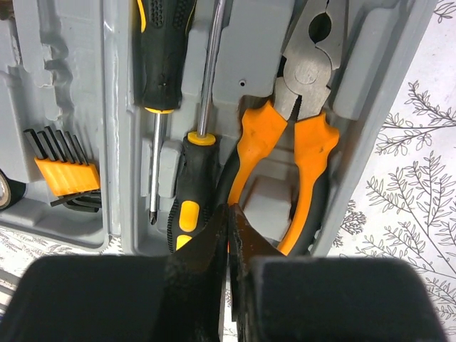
Q1. If the camera had to face away from the orange-handled pliers seen at 312,53, which way would it rotate, left or right?
A1. Left

Q2. To drag the orange-handled pliers seen at 312,53 toward the centre of the photo, which way should it be pulled, right or left?
A2. Left

